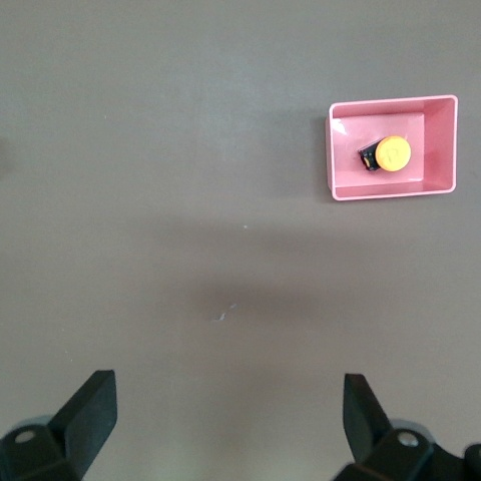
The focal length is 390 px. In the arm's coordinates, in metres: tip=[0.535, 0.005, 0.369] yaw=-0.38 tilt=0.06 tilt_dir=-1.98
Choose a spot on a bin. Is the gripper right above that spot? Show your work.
Bin: at (442, 141)
Where the gripper would land: (248, 239)
Gap right in the image ≈ 0.234 m
Gap up in the image ≈ 0.125 m
Image right, in the arm's axes = (cos(yaw), sin(yaw)) = (cos(-0.38), sin(-0.38)) = (0.929, -0.371)
Image up, in the arm's axes = (-sin(yaw), cos(yaw)) = (0.371, 0.929)
Move = gap right · image right + gap up · image up = 0.234 · (0.929, -0.371) + 0.125 · (0.371, 0.929) = (0.264, 0.029) m
Target = tip + move = (0.535, 0.005) + (0.264, 0.029) = (0.799, 0.034) m
Length of the move = √(0.264² + 0.029²) = 0.266 m
Lined up (within 0.02 m)? 0.266 ≥ 0.02, so no
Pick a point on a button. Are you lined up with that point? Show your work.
Button: at (393, 152)
Where the gripper would land: (248, 239)
Gap right in the image ≈ 0.163 m
Gap up in the image ≈ 0.110 m
Image right, in the arm's axes = (cos(yaw), sin(yaw)) = (cos(-0.38), sin(-0.38)) = (0.929, -0.371)
Image up, in the arm's axes = (-sin(yaw), cos(yaw)) = (0.371, 0.929)
Move = gap right · image right + gap up · image up = 0.163 · (0.929, -0.371) + 0.110 · (0.371, 0.929) = (0.192, 0.042) m
Target = tip + move = (0.535, 0.005) + (0.192, 0.042) = (0.727, 0.047) m
Length of the move = √(0.192² + 0.042²) = 0.197 m
Lined up (within 0.02 m)? 0.197 ≥ 0.02, so no
